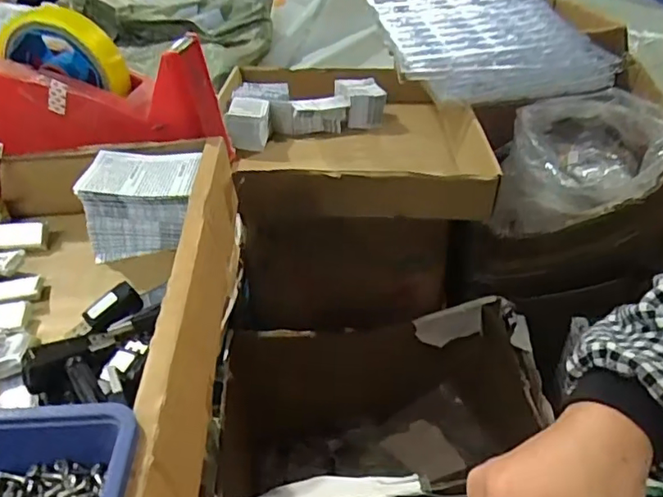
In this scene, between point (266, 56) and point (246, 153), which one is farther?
point (266, 56)

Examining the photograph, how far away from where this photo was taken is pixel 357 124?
86.3cm

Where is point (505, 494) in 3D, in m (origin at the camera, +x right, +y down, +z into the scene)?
(0.075, 0.106, 0.239)

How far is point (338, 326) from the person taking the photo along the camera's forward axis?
35.45 inches

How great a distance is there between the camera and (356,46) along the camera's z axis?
1.209 metres

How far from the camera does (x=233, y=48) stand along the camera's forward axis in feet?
4.465

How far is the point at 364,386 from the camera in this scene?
2.850 feet

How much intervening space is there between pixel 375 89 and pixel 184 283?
655mm

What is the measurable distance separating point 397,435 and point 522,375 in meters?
0.218

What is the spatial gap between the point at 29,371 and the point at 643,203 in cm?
75.0

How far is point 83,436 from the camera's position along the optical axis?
20.2 centimetres

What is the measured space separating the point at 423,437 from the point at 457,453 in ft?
0.180

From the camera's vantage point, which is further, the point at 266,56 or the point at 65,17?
the point at 266,56

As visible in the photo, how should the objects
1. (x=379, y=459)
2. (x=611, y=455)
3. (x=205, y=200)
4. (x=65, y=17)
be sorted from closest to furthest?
(x=611, y=455) < (x=205, y=200) < (x=65, y=17) < (x=379, y=459)

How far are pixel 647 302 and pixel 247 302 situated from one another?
0.657 m

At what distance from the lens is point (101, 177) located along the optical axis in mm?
350

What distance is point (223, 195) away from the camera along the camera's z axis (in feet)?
1.176

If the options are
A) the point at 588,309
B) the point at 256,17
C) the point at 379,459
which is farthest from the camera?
the point at 256,17

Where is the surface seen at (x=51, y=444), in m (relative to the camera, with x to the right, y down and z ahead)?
(-0.104, 0.073, 0.203)

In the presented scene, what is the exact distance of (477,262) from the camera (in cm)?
82.2

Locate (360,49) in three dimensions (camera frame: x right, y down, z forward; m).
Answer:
(0.063, -0.441, 1.225)

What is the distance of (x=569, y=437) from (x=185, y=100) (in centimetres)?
31.2

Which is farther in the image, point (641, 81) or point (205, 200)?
point (641, 81)
